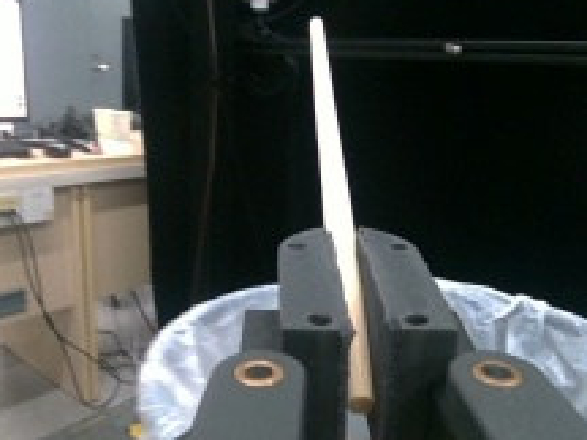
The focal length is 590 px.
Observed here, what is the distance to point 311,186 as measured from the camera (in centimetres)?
147.7

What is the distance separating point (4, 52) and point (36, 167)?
432 millimetres

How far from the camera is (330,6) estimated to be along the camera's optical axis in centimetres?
134.9

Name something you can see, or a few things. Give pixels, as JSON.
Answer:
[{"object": "stick", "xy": [330, 153]}]

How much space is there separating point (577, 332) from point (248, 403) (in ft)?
0.924

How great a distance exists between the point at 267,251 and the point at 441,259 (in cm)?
50.4

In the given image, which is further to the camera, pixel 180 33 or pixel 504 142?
pixel 180 33

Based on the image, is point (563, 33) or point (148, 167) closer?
point (563, 33)

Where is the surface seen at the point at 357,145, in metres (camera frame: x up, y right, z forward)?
(0.166, 0.143, 1.339)

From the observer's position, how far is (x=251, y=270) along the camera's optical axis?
160.7cm

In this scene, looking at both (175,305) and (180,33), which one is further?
(175,305)

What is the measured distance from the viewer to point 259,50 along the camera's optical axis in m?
1.436

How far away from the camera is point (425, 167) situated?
123.1cm

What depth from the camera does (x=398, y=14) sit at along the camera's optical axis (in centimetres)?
123.4

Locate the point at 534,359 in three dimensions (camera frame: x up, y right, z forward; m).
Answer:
(-0.075, 0.128, 0.312)

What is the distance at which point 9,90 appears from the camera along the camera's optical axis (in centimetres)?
172.1

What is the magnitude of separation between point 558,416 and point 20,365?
2129 mm

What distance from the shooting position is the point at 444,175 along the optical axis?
1205 millimetres
